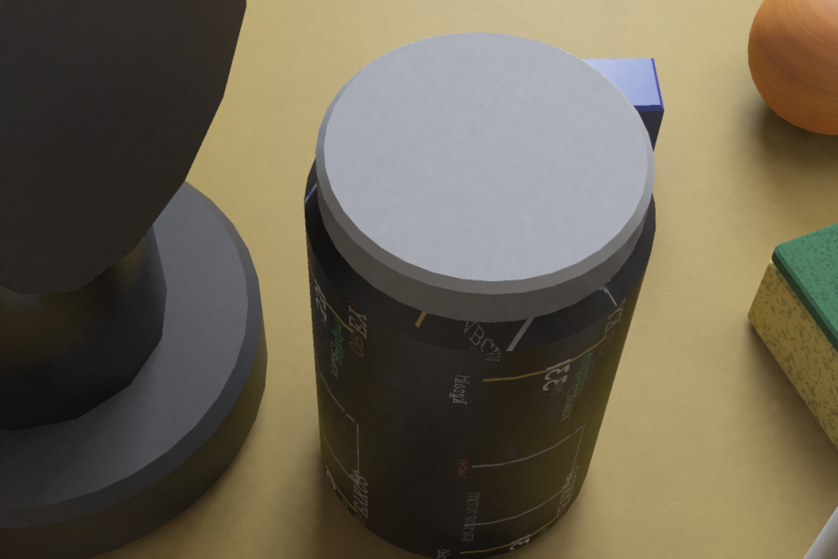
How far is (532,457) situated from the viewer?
346 millimetres

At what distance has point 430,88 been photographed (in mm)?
316

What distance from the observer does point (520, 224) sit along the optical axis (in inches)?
11.55

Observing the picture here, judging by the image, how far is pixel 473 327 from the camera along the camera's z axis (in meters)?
0.297

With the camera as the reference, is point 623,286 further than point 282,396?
No

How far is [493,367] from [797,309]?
0.152 meters

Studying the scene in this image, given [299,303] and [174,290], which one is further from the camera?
[299,303]

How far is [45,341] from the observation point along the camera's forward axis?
349mm

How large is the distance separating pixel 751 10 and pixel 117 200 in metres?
0.321

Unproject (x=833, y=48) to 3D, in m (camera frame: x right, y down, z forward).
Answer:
(0.141, -0.078, 0.456)

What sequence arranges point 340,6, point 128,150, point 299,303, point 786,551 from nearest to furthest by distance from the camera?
point 128,150 < point 786,551 < point 299,303 < point 340,6

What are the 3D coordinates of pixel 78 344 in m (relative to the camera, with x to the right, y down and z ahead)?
(-0.091, 0.017, 0.359)

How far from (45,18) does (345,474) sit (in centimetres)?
17.7

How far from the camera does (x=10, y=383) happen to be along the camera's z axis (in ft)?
1.184

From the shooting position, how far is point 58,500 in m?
0.369

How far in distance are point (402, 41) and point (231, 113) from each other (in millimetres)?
74

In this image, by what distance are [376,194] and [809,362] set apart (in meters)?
0.186

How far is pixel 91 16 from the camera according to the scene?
10.30 inches

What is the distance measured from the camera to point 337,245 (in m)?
0.303

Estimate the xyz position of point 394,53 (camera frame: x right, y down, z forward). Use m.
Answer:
(-0.006, -0.054, 0.322)

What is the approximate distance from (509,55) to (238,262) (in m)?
0.131

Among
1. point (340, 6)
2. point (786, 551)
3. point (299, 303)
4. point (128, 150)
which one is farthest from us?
point (340, 6)

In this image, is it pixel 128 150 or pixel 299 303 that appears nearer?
pixel 128 150
